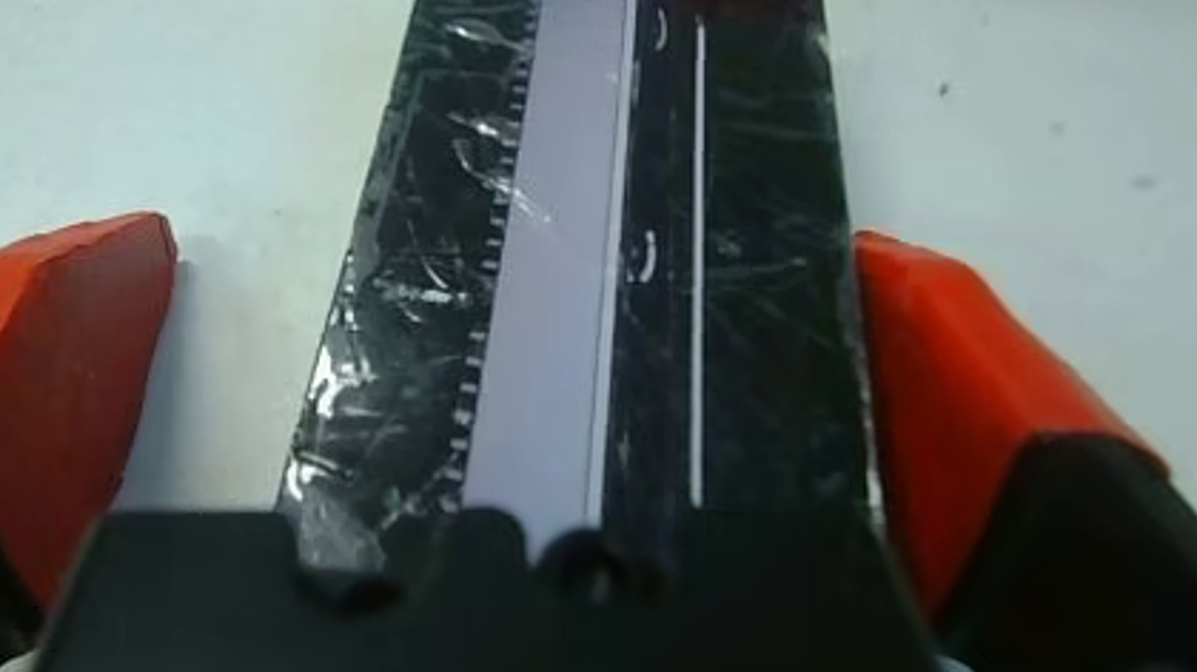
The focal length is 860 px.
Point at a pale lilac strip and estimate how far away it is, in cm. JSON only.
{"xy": [562, 243], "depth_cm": 9.4}
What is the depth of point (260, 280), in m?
0.11
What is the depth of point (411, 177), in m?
0.10
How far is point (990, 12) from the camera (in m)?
0.15
